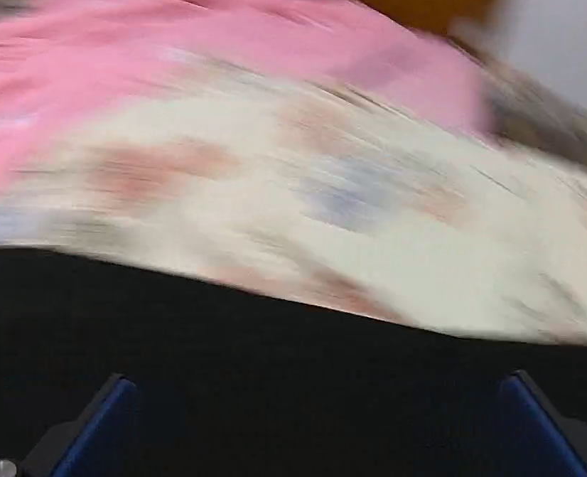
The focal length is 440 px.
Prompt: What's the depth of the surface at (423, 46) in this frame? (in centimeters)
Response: 126.2 cm

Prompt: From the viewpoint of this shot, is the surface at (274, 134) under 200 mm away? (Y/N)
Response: N

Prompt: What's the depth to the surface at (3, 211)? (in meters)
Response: 0.289 m

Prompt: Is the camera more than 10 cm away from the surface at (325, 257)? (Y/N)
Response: Y

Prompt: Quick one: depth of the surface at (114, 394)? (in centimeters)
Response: 9.8 cm

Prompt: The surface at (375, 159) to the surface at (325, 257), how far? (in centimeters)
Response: 15.6 cm

